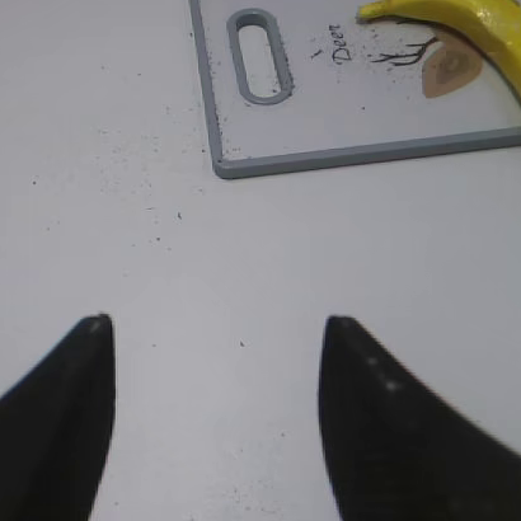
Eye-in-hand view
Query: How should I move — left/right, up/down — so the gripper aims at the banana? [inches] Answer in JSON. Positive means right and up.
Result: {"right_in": 7.9, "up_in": 1.3}
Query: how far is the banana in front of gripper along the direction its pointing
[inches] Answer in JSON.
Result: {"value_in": 14.3}
